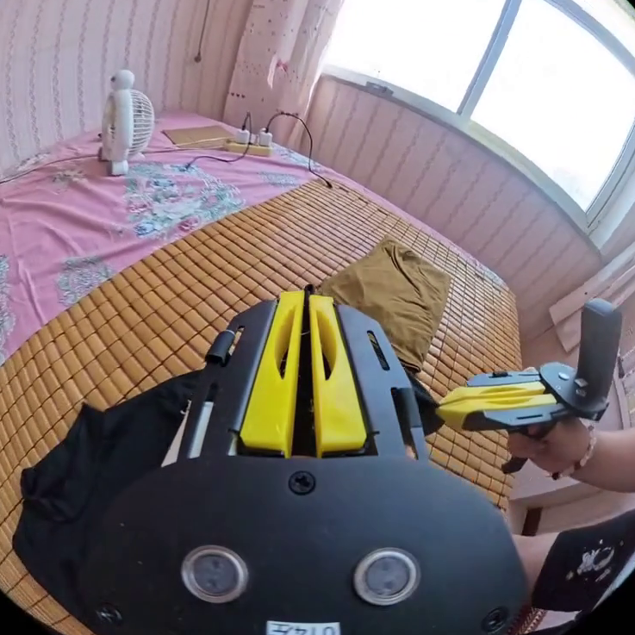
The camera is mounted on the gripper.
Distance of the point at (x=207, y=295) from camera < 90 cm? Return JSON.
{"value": true}
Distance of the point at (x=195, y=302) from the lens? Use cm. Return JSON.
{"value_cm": 40.1}
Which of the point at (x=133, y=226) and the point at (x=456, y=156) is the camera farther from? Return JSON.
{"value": "point at (x=456, y=156)"}
